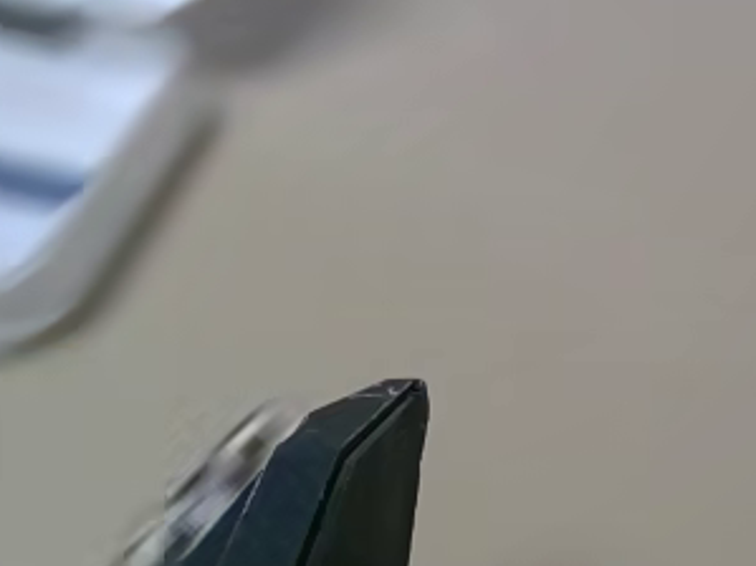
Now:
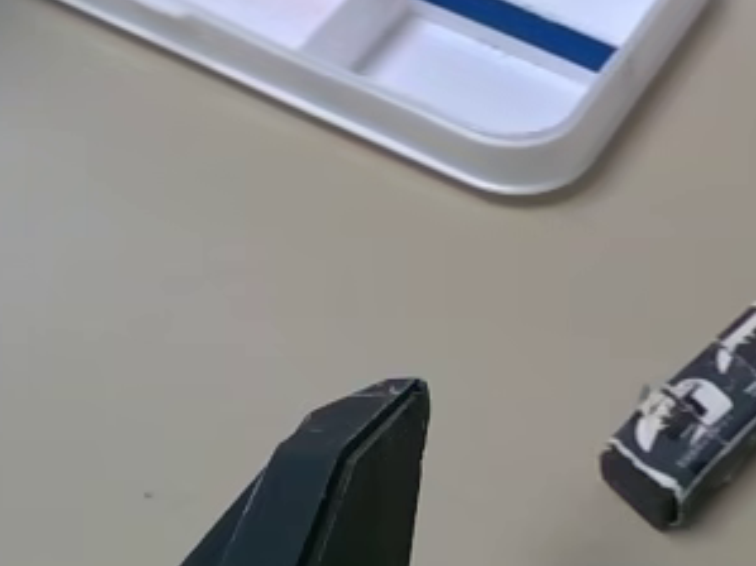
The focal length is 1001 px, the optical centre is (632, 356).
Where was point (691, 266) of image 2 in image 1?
[199, 381]
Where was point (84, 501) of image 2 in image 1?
out of view
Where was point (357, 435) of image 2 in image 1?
on the gripper
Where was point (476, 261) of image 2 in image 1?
out of view
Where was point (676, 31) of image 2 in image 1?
[163, 157]
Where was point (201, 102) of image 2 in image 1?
out of view
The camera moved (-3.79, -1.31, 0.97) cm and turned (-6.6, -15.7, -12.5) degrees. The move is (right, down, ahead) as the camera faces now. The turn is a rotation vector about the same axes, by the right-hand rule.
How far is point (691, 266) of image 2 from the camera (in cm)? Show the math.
Same point in image 1: (199, 381)
Lens distortion: small
With the camera's turn undone = (199, 381) rotated by (6.6, 15.7, 12.5) degrees = (509, 208)
Disparity in x = 509 − 691 = -182 px
Pixels from centre = 509 − 632 = -123 px
Depth = (focal length × move right − pixels from centre × move ahead) ÷ disparity = (1001 × (-3.79) − (-123) × 0.97) ÷ (-182) = (-3793.79 − (-119.31)) ÷ (-182) = -3674.48 ÷ (-182) = 20.2 cm
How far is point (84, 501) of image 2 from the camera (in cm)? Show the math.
Same point in image 1: out of view, so can't triangulate
Estimated depth ≈ 17.4 cm
